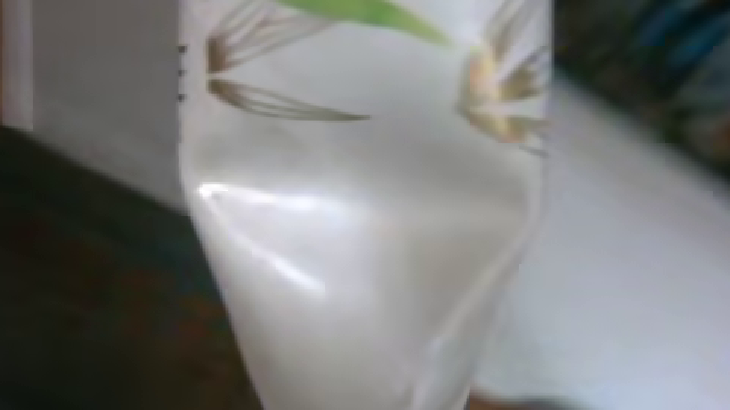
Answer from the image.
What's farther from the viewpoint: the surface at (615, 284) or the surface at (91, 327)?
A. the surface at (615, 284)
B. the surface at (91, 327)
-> A
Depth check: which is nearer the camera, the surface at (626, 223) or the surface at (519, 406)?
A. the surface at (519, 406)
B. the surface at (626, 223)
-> B
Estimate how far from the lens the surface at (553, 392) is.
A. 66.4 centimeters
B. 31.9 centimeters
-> A
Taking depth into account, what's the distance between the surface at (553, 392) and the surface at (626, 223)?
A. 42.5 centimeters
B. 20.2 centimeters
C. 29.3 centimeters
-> C
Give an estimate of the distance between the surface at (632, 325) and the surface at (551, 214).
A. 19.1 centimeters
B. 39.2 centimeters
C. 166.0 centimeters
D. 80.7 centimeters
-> A
